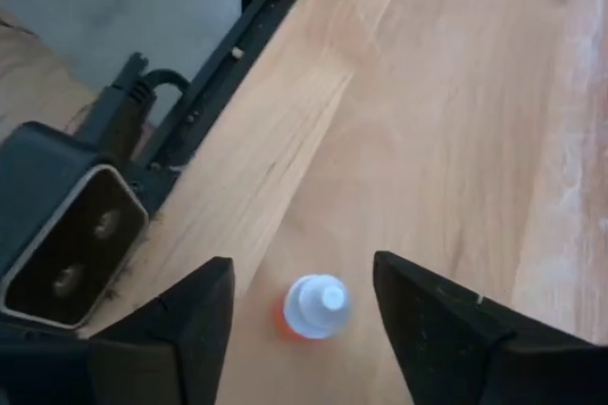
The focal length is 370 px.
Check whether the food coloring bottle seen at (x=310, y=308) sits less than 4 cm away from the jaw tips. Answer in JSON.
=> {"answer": true}
